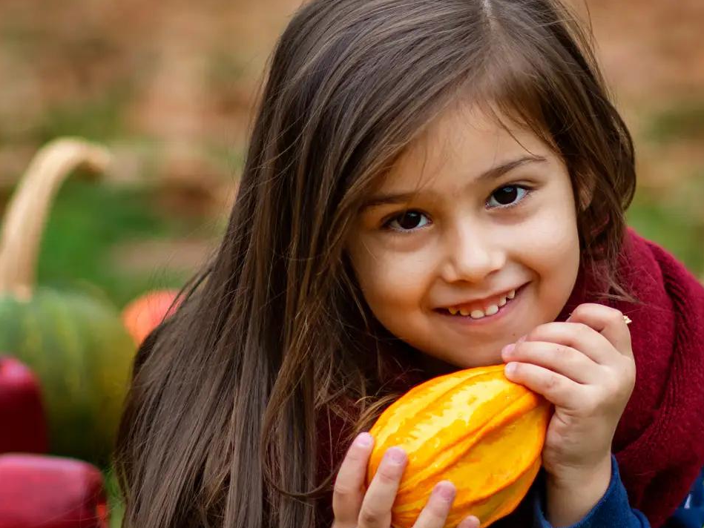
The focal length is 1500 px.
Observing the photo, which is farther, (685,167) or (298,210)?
(685,167)

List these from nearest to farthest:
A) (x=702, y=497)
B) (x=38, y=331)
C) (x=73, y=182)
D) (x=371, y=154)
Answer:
(x=371, y=154), (x=702, y=497), (x=38, y=331), (x=73, y=182)

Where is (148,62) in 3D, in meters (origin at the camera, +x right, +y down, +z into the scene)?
(-1.40, -1.39, 10.44)

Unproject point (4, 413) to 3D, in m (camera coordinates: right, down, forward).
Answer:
(-0.93, 0.40, 4.06)

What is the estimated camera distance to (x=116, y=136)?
8478mm

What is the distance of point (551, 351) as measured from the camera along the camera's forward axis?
255cm

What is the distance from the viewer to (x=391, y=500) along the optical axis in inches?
98.5

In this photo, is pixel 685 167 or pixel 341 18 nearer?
pixel 341 18

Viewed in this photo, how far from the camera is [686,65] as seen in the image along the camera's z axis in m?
10.7

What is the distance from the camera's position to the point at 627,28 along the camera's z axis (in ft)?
38.9

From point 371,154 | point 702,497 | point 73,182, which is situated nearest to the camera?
point 371,154

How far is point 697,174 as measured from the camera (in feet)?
26.8

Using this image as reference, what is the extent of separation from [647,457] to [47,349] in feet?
7.20

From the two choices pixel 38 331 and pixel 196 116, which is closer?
pixel 38 331

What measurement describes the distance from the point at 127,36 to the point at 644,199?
16.4 ft

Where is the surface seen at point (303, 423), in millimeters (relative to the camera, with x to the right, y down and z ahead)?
(-90, 300, 2811)

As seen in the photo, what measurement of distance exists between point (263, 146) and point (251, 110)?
45cm

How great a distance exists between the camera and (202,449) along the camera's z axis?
2.84m

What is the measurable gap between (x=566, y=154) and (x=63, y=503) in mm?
1615

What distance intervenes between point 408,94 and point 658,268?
2.39 ft

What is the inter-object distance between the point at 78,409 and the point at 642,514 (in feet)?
6.88

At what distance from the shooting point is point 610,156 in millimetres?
2811

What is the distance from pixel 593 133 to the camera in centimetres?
274
